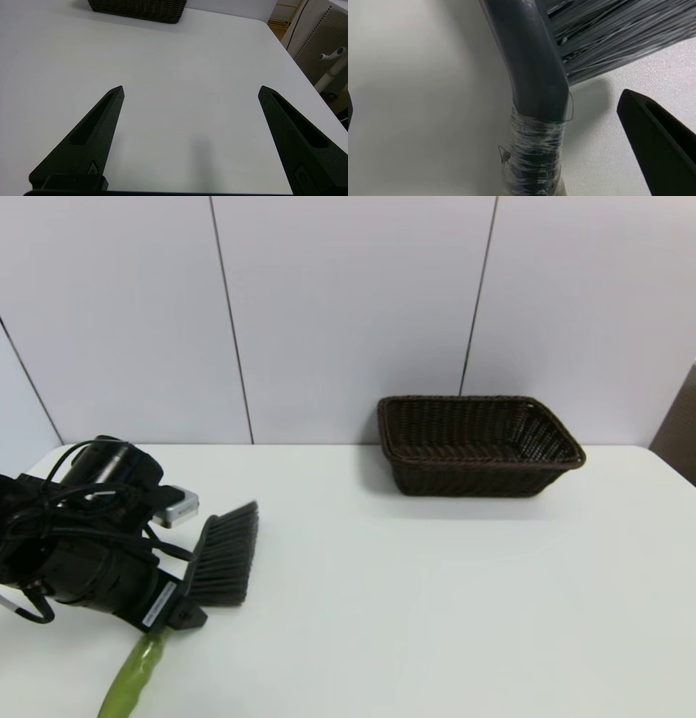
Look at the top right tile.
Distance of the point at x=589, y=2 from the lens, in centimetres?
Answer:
11.5 centimetres
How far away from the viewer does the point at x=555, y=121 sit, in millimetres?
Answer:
109 millimetres
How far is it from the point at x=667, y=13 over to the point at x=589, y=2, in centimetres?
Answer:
2.5 centimetres
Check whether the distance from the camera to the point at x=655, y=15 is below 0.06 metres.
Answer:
Nope
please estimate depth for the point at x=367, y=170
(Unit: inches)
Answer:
5.4 inches
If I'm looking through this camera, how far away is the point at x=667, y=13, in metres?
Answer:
0.120 metres
